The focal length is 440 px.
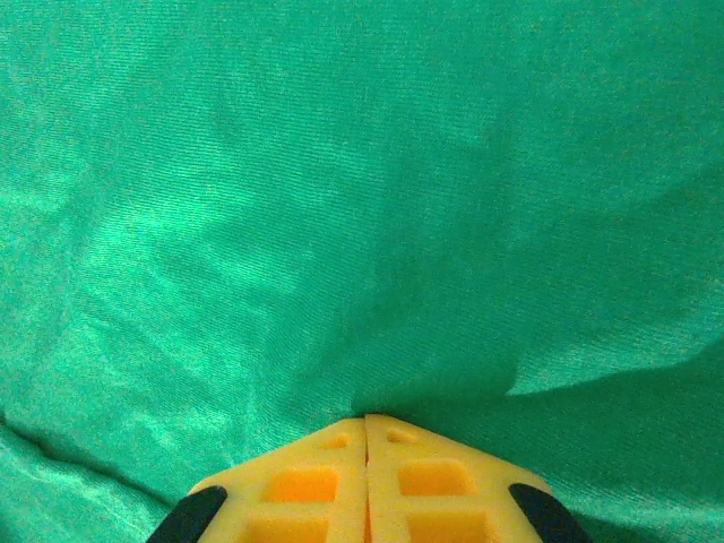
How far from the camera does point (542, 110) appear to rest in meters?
0.07

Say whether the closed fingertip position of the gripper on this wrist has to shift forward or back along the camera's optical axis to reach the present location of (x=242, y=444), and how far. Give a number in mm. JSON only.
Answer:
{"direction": "forward", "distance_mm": 20}

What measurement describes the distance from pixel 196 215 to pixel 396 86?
0.190 ft

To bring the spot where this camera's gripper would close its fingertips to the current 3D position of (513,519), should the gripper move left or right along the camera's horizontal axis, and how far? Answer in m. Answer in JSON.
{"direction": "right", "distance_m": 0.018}

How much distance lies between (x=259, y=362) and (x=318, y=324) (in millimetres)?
21

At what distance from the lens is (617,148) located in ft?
0.21

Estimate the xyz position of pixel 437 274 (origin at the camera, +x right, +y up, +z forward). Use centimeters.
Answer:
(1.3, 0.0, 8.1)

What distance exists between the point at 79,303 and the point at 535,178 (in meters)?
0.14

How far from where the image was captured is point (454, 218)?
0.08 m

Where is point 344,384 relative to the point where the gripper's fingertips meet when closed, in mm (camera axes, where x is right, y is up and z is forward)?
(-5, 11, 1)

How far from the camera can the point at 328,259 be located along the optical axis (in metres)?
0.09

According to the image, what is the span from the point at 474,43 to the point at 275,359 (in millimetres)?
76

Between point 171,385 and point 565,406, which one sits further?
point 171,385

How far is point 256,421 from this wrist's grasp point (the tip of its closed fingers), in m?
0.03

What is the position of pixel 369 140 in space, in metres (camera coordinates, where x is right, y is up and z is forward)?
(0.001, 0.024, 0.082)

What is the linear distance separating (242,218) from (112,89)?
0.05 metres

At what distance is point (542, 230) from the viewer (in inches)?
2.79

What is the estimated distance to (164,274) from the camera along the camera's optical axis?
0.381 feet

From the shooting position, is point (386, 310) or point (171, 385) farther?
point (171, 385)

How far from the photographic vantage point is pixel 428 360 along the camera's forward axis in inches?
3.32

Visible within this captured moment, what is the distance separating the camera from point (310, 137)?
3.46 inches

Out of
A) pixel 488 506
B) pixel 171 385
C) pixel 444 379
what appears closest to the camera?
pixel 488 506

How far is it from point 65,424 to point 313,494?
0.425 ft

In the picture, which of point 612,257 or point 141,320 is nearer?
point 612,257

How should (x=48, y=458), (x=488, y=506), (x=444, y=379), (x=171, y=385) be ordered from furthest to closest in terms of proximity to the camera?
(x=48, y=458) > (x=171, y=385) > (x=444, y=379) > (x=488, y=506)

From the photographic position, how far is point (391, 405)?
0.297 ft

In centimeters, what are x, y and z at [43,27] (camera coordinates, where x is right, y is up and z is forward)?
(-8.9, 6.8, 12.2)
